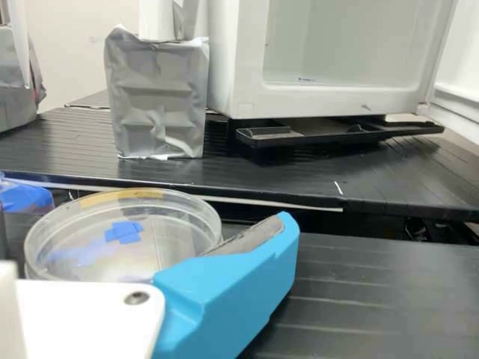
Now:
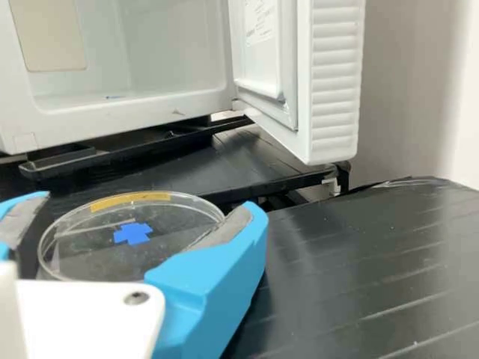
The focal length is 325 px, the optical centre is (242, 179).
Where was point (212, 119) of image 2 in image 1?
[387, 120]
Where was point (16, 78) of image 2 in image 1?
[257, 51]
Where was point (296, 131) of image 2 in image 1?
out of view
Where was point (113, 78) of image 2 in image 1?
[286, 58]
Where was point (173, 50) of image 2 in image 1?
[363, 40]
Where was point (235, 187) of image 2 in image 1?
[447, 204]
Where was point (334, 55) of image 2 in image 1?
out of view
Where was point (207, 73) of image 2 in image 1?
[398, 71]
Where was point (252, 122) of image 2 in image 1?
[439, 132]
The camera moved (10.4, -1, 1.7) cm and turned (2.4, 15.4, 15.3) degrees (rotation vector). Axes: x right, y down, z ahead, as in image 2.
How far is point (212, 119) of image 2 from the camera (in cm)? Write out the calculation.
Same point in image 1: (387, 120)
Lens distortion: small
With the camera's turn undone = (387, 120) rotated by (-2.4, -15.4, -15.3) degrees = (275, 115)
Disparity in x = 275 − 212 = 63 px
Pixels from centre = 275 − 242 = 33 px
Depth = (focal length × move right − pixels from centre × move ahead) ÷ disparity = (325 × 10.4 − 33 × 1.7) ÷ 63 = (3380 − 56.1) ÷ 63 = 3323.9 ÷ 63 = 52.8 cm
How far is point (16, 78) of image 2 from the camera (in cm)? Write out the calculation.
Same point in image 1: (257, 51)
Lens distortion: small
With the camera's turn undone = (257, 51) rotated by (-2.4, -15.4, -15.3) degrees = (136, 74)
Disparity in x = 136 − 16 = 120 px
Pixels from centre = 136 − 242 = -106 px
Depth = (focal length × move right − pixels from centre × move ahead) ÷ disparity = (325 × 10.4 − (-106) × 1.7) ÷ 120 = (3380 − (-180.2)) ÷ 120 = 3560.2 ÷ 120 = 29.7 cm
